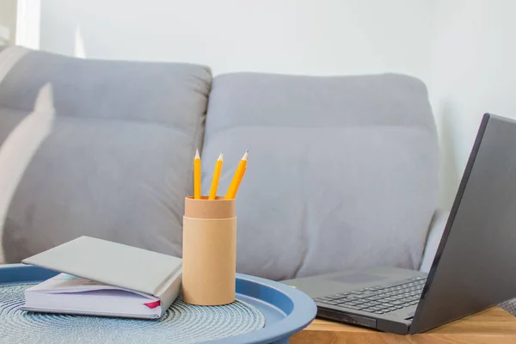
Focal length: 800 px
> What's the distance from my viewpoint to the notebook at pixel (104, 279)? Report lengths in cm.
It's roughly 97.9 cm from the lens.
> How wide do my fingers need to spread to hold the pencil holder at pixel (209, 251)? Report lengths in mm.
About 69 mm across.
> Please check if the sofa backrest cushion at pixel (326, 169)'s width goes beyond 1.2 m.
no
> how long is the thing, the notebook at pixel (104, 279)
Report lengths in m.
0.189 m, roughly.
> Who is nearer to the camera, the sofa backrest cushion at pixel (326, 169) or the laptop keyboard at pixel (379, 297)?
Looks like the laptop keyboard.
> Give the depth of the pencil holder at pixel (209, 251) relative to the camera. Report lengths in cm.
It's roughly 104.1 cm from the lens.
